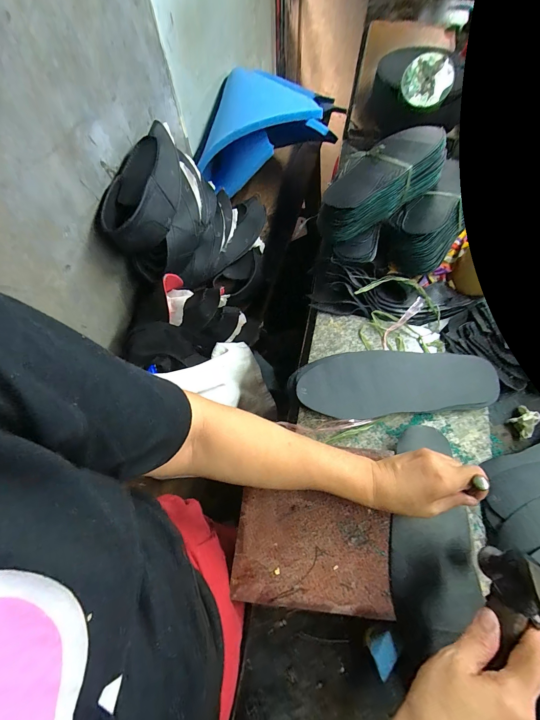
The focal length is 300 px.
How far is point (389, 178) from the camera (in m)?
0.501
